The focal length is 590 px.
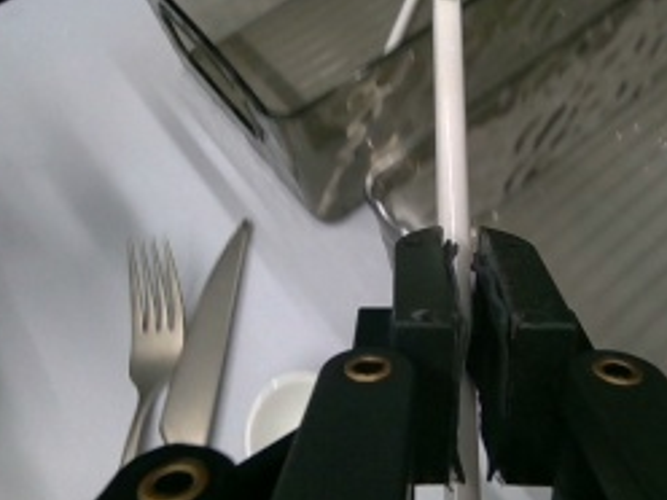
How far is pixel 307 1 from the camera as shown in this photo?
34.8cm

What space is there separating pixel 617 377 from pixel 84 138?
12.77 inches

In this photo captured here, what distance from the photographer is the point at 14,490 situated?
245 millimetres

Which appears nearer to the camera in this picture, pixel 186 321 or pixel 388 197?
pixel 388 197

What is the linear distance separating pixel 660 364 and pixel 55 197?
0.294 meters

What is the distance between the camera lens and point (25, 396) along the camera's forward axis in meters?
0.264

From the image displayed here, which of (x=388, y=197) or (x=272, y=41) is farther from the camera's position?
(x=272, y=41)

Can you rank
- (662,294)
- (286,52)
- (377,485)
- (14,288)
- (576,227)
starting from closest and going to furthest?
(377,485)
(662,294)
(576,227)
(14,288)
(286,52)

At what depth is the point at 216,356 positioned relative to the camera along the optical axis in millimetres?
248

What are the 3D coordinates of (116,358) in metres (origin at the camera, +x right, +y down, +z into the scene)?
(-0.091, 0.046, 0.263)

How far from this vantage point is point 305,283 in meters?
0.259

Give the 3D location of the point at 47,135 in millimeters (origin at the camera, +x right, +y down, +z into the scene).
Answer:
(-157, -64, 340)

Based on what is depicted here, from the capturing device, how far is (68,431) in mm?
252

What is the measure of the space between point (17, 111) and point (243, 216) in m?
0.168

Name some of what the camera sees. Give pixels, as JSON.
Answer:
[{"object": "thin white chopstick", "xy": [447, 81]}]

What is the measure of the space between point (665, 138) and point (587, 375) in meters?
0.234

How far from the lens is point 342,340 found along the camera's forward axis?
0.242 metres

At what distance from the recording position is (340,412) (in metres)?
0.062
